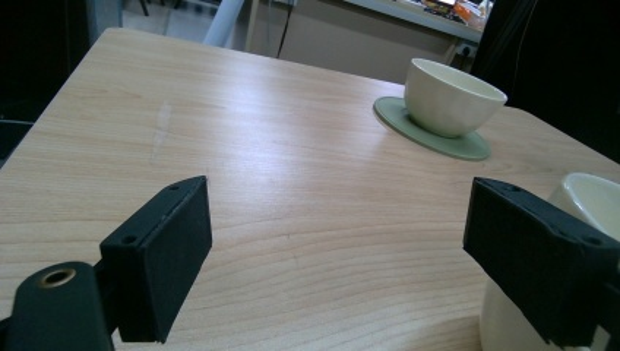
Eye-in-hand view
Operator: The spot at <335, 100> is further than the spot at <41, 294> by how much? A rough figure will do.
Robot: Approximately 34 cm.
Operator: The spot at <278, 37> is further than the spot at <78, 196> by how much? A rough figure will do.
Robot: Approximately 132 cm.
Operator: The spot at <386, 321> is further than the spot at <547, 268> by how much? A rough figure will do.
Robot: Approximately 9 cm.
Operator: How much distance separates the camera from the spot at <473, 116>? A rough figure will do.
Robot: Approximately 35 cm.
Operator: dist the spot at <386, 321> to the spot at <473, 116>? A rough figure will do.
Robot: Approximately 28 cm.
Operator: Quick check: how far is the spot at <41, 294> from the spot at <335, 100>? A rough figure will do.
Robot: Approximately 37 cm.
